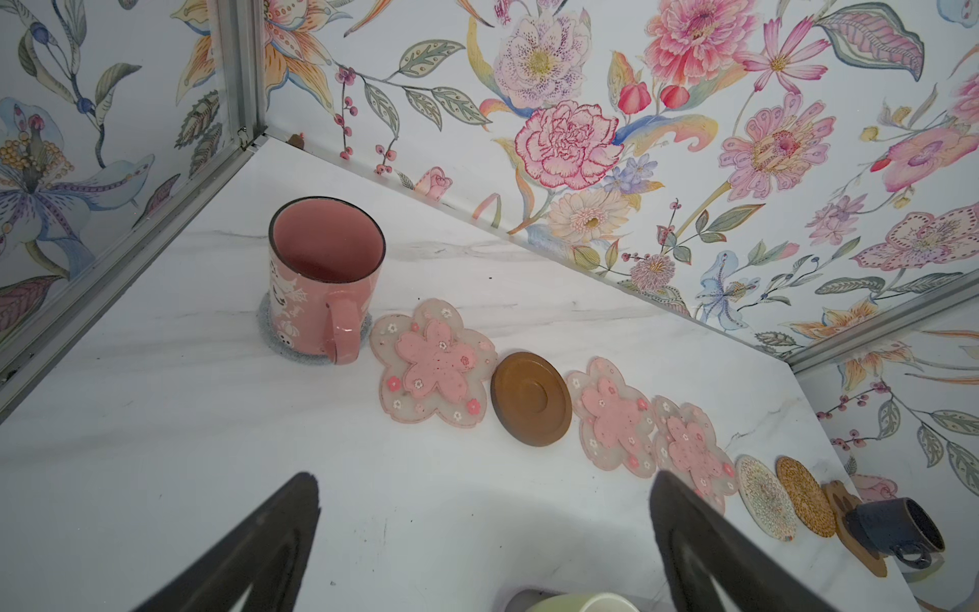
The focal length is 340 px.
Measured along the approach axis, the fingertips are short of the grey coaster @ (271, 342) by 222 mm.
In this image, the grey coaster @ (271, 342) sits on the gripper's left.
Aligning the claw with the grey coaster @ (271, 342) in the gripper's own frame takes 204 mm to the left and 98 mm down.
